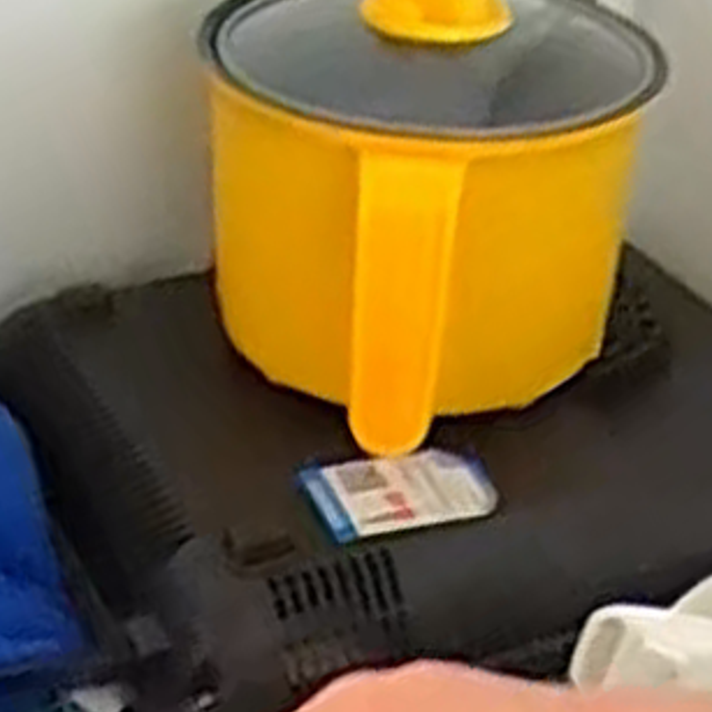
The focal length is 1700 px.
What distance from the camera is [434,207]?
56.6 cm

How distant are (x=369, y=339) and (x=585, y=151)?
0.323 ft

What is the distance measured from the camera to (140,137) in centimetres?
82.4

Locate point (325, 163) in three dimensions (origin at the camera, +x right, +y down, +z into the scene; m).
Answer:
(-0.010, -0.065, 0.584)

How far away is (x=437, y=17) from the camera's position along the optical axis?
0.61 m

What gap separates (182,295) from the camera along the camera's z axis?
712mm

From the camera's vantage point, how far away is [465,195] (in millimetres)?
572

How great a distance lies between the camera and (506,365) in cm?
62.4

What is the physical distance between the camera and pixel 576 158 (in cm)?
59.0

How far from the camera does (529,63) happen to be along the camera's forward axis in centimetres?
68.9

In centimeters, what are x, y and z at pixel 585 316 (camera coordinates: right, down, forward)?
(8.5, -1.4, 63.3)

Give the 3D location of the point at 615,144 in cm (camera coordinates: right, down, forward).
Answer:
(9.1, -7.4, 60.4)

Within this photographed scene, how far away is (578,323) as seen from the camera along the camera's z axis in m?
0.63

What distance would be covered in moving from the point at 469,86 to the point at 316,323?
125 millimetres
